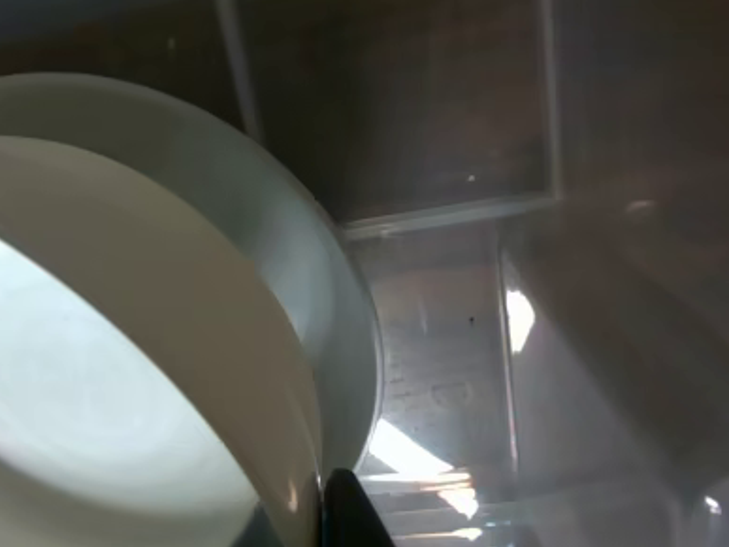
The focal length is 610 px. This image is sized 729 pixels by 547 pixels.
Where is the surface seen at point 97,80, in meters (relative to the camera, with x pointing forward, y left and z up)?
(0.157, 0.071, 0.051)

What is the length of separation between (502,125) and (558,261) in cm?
4.2

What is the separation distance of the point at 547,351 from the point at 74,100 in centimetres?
15.1

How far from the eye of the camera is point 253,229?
0.17 metres

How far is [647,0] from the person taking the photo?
0.15 meters

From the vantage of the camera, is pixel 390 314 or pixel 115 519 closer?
pixel 115 519

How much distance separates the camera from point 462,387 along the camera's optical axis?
7.49 inches

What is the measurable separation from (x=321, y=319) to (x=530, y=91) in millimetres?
83

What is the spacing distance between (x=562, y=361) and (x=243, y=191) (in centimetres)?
10.6

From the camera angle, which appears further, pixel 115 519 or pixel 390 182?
pixel 390 182

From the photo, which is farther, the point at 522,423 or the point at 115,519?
the point at 522,423

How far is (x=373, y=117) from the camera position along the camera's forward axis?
161mm

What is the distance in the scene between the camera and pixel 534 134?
162 mm

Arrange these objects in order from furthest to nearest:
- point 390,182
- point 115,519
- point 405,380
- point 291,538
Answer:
1. point 405,380
2. point 390,182
3. point 115,519
4. point 291,538

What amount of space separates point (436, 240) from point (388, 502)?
0.307ft

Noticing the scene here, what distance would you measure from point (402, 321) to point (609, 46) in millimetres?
89

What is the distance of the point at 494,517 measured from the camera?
8.21 inches

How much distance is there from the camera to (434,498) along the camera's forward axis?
206mm

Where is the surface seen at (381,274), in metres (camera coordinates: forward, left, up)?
(0.176, -0.004, 0.000)

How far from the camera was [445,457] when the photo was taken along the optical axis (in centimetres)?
20.0

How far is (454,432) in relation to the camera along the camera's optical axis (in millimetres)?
196

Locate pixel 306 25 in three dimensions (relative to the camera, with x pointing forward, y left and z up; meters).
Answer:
(0.154, 0.015, 0.062)

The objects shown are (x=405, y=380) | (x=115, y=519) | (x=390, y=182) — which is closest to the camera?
(x=115, y=519)
